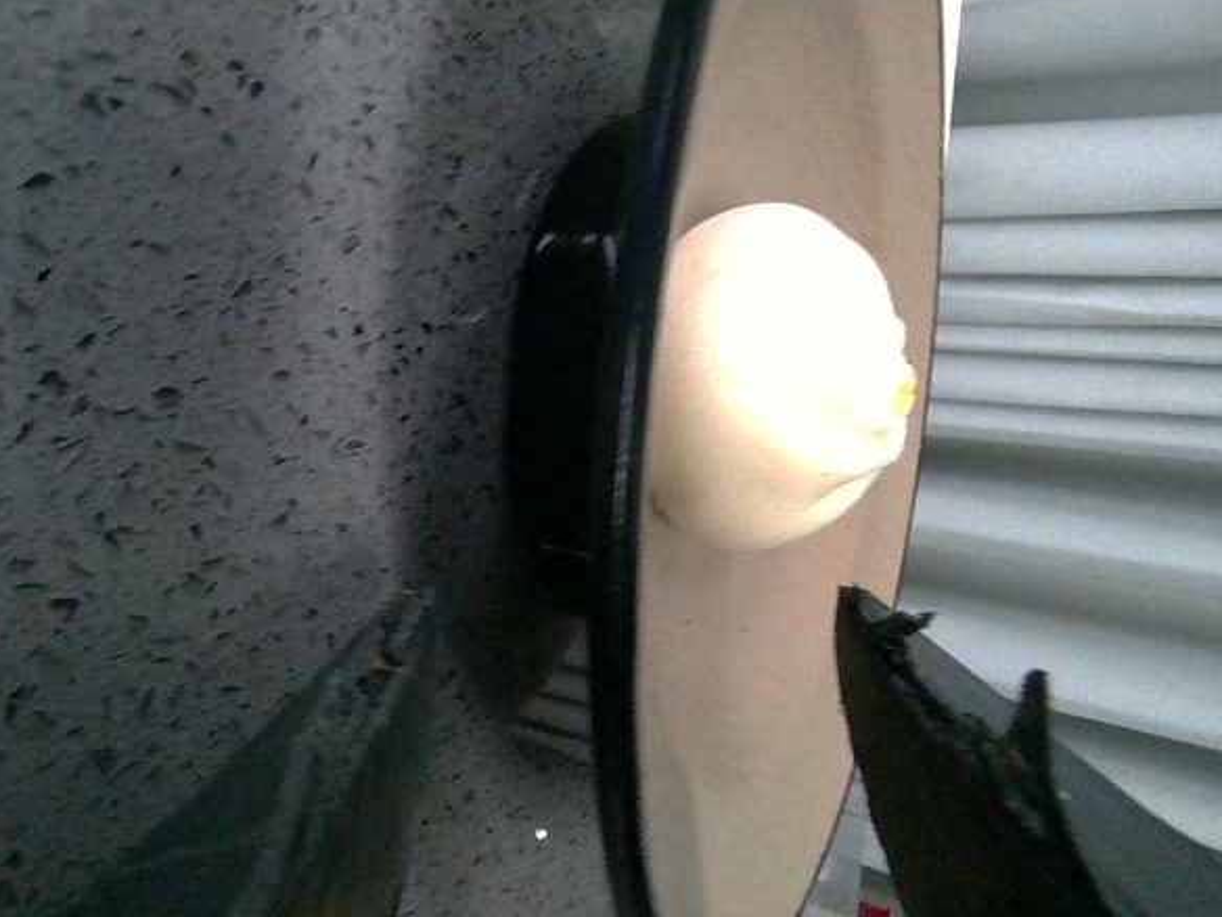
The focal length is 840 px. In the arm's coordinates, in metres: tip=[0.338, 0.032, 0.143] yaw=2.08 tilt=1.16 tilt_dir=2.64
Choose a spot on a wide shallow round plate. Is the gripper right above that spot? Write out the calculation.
Wide shallow round plate: pixel (796, 70)
Where the gripper would land: (363, 577)
Error right in the picture ≈ 0.089 m
Error up in the picture ≈ 0.098 m
Picture right, in the arm's axes = (cos(yaw), sin(yaw)) = (cos(2.08), sin(2.08)) = (-0.487, 0.873)
Picture up, in the arm's axes = (-sin(yaw), cos(yaw)) = (-0.873, -0.487)
Move = error right · picture right + error up · picture up = 0.089 · (-0.487, 0.873) + 0.098 · (-0.873, -0.487) = (-0.129, 0.030) m
Target = tip + move = (0.338, 0.032) + (-0.129, 0.030) = (0.209, 0.062) m
Length of the move = √((-0.129)² + 0.030²) = 0.132 m
Lined up (within 0.02 m)? 0.132 ≥ 0.02, so no
